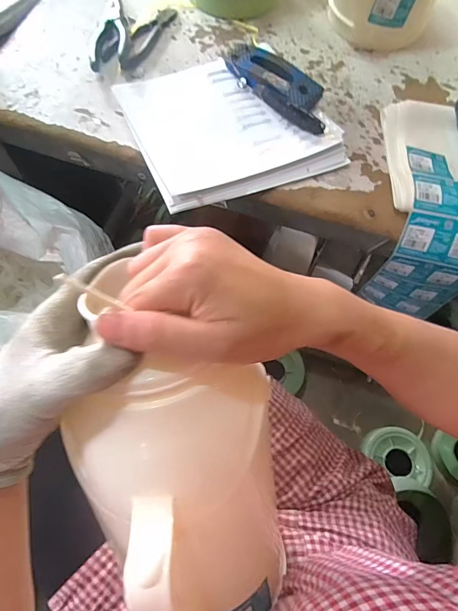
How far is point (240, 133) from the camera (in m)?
0.484
